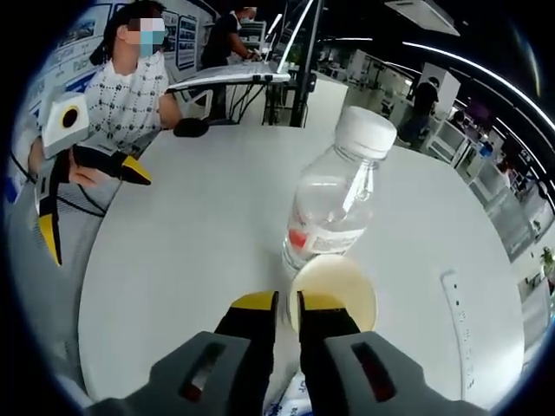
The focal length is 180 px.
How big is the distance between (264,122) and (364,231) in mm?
1749

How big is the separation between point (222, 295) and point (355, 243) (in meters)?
0.184

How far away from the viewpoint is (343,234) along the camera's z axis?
11.5 cm

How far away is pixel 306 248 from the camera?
13.4 centimetres

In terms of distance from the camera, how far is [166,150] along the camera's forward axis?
32.8cm

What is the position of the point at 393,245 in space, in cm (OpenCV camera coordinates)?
(16.8, 5.5, 24.8)

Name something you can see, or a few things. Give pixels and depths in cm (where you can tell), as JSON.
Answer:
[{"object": "seated person", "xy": [130, 95]}, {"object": "bottle", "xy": [334, 208], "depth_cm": 10.5}, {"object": "white power strip", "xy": [462, 331]}, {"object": "cup", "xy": [334, 290]}]

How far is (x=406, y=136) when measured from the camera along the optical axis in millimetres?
2573

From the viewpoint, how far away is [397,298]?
0.191 metres

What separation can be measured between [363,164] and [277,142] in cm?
33.1

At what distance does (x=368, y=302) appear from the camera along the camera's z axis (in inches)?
4.36

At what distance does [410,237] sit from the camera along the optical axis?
26.5 cm

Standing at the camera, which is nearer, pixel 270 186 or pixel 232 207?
pixel 232 207

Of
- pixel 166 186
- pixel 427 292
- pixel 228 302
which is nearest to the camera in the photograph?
pixel 228 302

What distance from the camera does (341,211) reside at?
0.106 meters

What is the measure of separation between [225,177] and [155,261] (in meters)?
0.175

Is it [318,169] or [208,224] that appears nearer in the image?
[318,169]

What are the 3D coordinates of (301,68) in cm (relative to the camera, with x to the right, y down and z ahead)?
(4.2, -40.0, 39.4)
